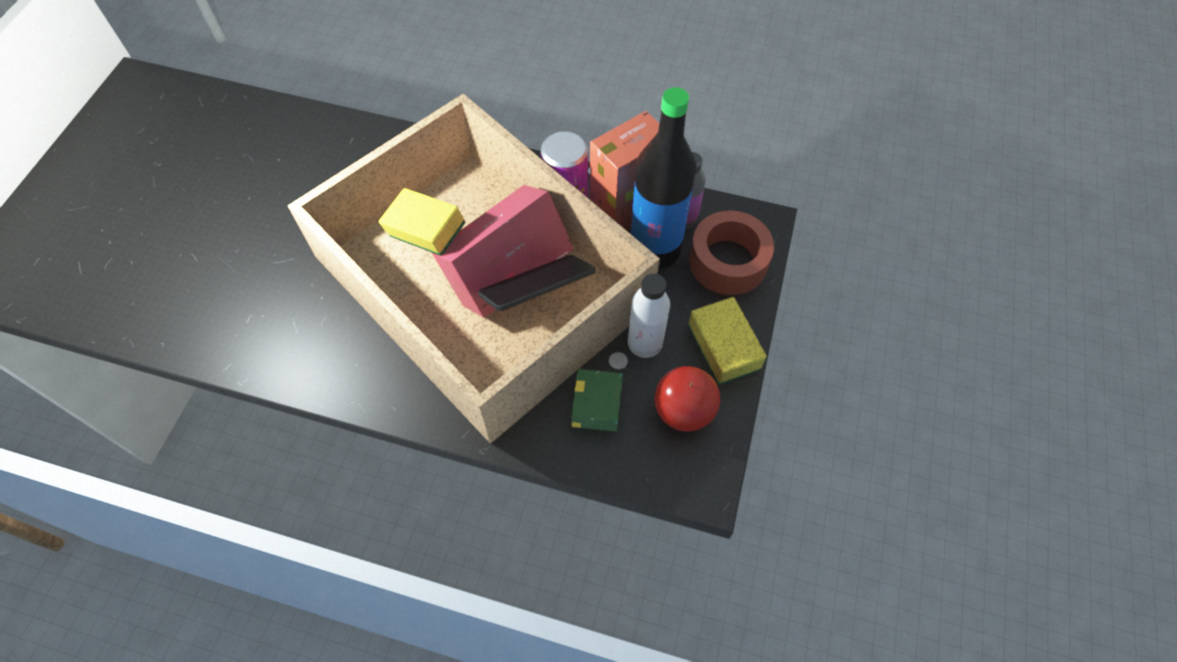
[INFO] more distant: the spot at (x=497, y=560) or the sponge at (x=423, y=222): The spot at (x=497, y=560)
[INFO] more distant: the bottle at (x=665, y=183) or the spot at (x=336, y=43): The spot at (x=336, y=43)
[INFO] more distant: the spot at (x=998, y=186) or the spot at (x=497, y=348): The spot at (x=998, y=186)
[INFO] more distant: the spot at (x=509, y=601) or the spot at (x=485, y=259): The spot at (x=509, y=601)
[INFO] the coin at (x=618, y=360) camera depth: 105.2 cm
[INFO] sensor-to-spot at (x=614, y=132) distance: 104.5 cm
